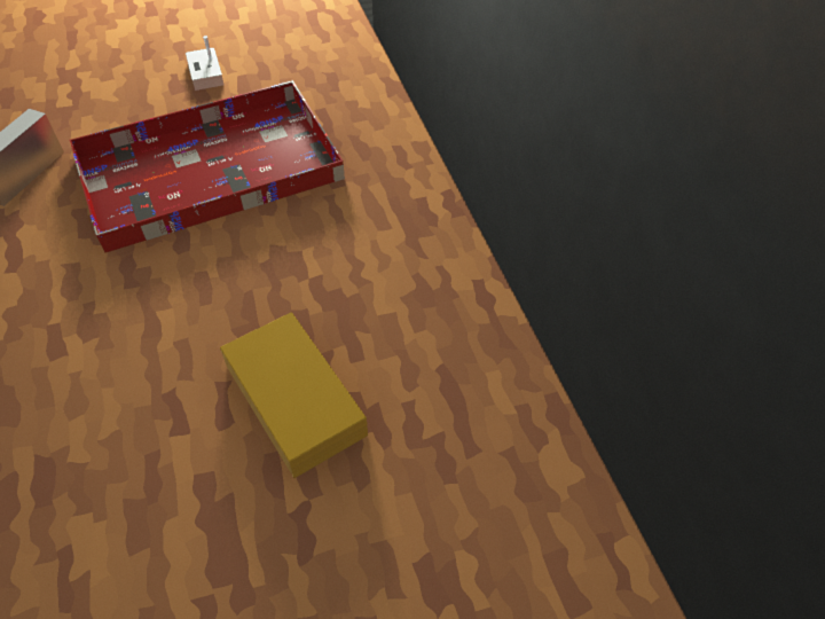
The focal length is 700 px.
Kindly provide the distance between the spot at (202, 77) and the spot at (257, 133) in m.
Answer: 0.12m
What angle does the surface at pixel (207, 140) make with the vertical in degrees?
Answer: 90 deg
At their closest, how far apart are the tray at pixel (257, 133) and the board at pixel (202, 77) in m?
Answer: 0.07m
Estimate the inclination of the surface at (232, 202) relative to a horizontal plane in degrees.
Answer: 90 deg
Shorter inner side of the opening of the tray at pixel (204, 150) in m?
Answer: 0.16m
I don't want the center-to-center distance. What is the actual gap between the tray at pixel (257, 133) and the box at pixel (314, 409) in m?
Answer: 0.18m
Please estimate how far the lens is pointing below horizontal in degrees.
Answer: 52 deg
